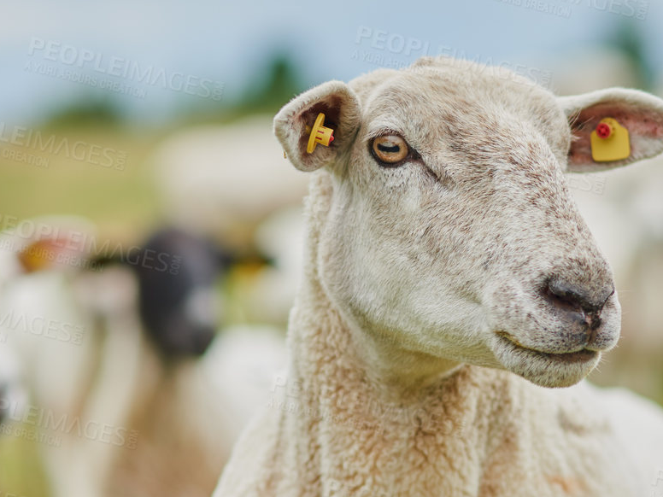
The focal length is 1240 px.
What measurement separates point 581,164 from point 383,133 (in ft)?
2.31

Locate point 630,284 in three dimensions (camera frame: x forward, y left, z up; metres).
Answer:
(14.37, -3.50, -0.43)

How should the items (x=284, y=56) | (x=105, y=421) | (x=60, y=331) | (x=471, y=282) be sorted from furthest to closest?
(x=284, y=56), (x=60, y=331), (x=105, y=421), (x=471, y=282)

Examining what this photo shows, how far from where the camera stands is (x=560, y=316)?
8.73 feet

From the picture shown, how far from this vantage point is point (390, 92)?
3.04 metres

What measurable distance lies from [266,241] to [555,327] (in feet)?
35.4

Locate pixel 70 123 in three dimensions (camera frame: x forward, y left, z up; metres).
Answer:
(30.93, 6.38, 3.07)

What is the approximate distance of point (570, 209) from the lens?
2.87 metres

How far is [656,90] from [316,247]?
32.2 meters

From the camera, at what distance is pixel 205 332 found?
265 inches

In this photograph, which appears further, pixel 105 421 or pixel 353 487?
pixel 105 421

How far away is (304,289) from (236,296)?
1051 centimetres

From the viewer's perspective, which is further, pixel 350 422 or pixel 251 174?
pixel 251 174

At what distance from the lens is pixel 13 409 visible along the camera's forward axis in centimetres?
470

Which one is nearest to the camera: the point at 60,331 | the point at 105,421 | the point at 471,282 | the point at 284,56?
the point at 471,282

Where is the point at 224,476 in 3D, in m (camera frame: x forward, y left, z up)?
(3.56, 0.30, -0.65)

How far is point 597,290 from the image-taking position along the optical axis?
266cm

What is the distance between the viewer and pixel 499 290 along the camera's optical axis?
274 centimetres

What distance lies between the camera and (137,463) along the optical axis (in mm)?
6716

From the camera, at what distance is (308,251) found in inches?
129

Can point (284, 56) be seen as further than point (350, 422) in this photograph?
Yes

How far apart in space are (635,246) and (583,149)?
11.4 meters

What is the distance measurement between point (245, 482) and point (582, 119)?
4.41 ft
